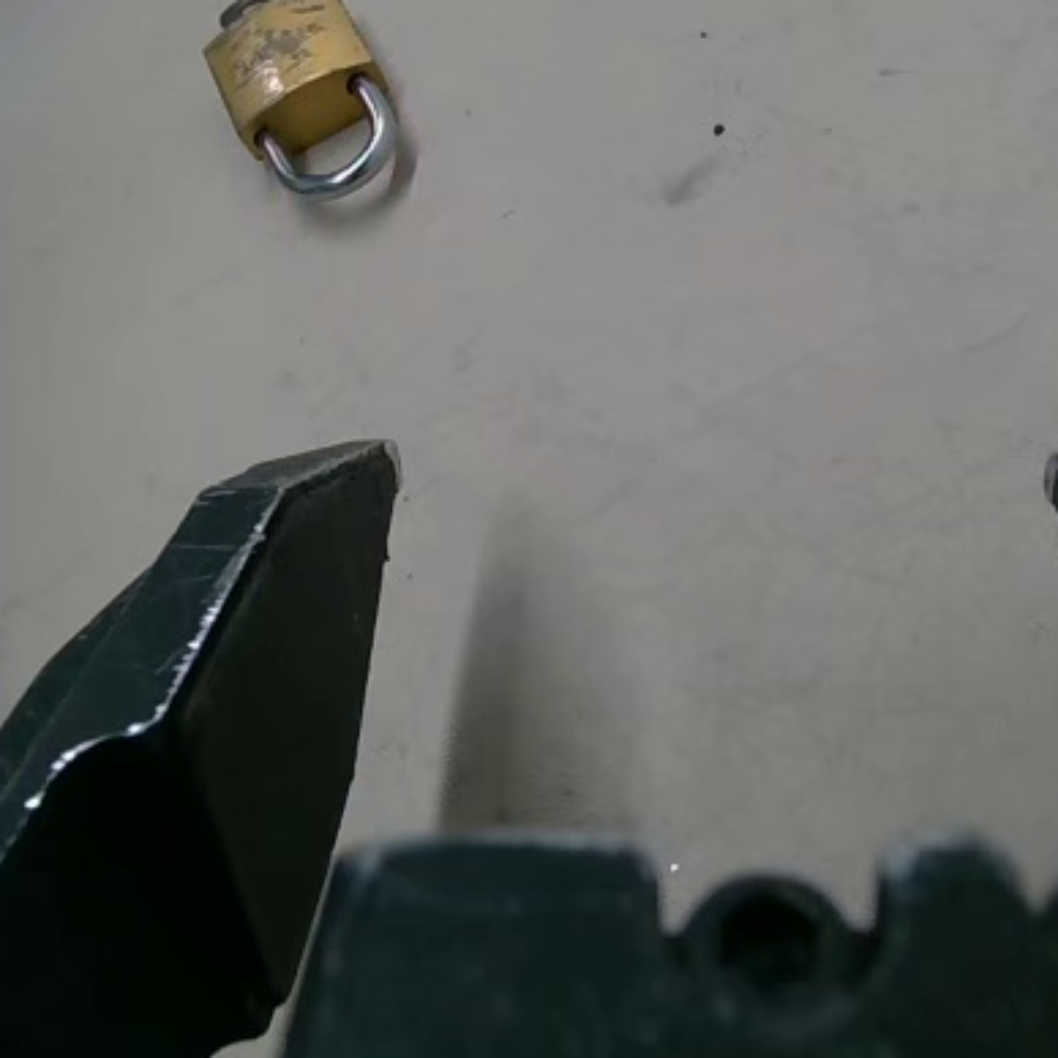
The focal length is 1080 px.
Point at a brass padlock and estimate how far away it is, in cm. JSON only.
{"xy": [290, 61], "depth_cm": 15.9}
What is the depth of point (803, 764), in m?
0.109
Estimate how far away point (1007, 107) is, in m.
0.144
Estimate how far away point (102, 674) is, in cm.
6.0
